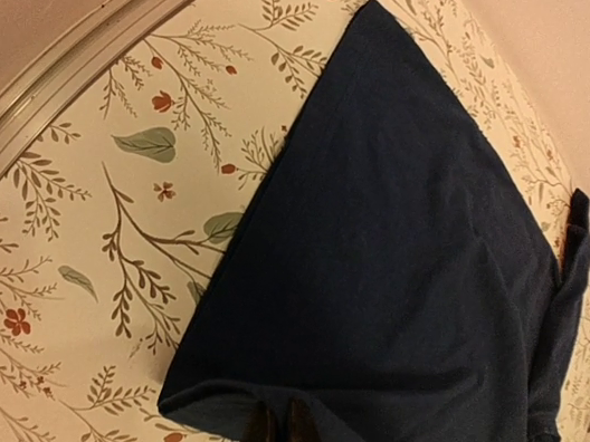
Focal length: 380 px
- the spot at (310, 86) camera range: 0.238 m
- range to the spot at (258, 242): 0.210 m
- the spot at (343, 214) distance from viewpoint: 0.238 m
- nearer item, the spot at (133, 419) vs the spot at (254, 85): The spot at (133, 419)
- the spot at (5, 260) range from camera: 0.146 m
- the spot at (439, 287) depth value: 0.270 m
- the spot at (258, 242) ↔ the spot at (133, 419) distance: 0.119 m
